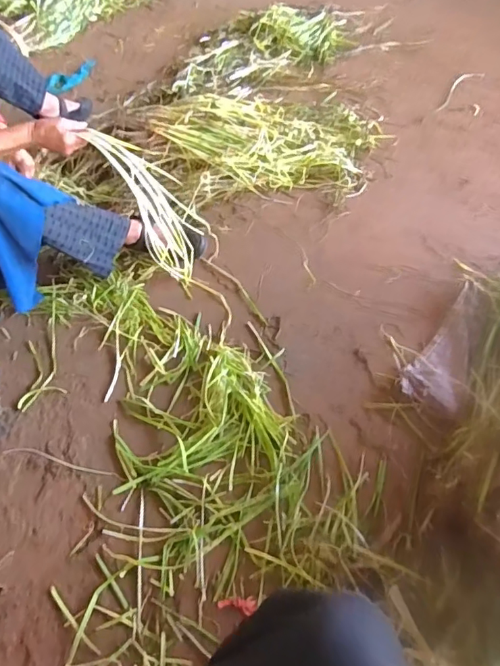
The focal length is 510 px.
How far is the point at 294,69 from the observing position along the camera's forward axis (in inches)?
74.87

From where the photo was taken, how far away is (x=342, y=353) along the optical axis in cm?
110.4

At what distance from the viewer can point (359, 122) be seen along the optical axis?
1.616 meters

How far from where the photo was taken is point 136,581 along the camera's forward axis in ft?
2.702

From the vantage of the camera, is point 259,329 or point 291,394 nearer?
point 291,394

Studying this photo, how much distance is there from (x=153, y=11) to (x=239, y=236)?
1588 mm

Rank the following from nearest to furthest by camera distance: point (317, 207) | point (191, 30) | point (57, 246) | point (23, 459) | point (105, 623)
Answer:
point (105, 623)
point (23, 459)
point (57, 246)
point (317, 207)
point (191, 30)

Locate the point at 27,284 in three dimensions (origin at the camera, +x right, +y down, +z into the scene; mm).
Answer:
(-510, -111, 1167)

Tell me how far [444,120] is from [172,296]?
1140 millimetres

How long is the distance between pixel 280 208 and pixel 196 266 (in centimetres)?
32.0

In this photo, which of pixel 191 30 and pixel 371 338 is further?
pixel 191 30

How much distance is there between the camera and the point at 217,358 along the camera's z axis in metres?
1.066

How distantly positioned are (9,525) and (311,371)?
0.635 metres

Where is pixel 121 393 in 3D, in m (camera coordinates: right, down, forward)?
(-0.264, 0.124, 1.048)

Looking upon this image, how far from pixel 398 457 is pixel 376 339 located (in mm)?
279

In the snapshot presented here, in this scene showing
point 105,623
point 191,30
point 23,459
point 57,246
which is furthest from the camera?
point 191,30

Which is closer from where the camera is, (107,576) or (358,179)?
(107,576)

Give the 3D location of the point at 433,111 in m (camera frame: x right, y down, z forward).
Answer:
(0.623, -0.754, 1.732)

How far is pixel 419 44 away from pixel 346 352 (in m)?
1.647

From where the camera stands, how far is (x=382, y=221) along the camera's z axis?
1.376 metres

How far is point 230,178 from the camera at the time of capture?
143.4 centimetres

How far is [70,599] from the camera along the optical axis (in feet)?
2.657

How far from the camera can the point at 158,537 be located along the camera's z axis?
867 millimetres
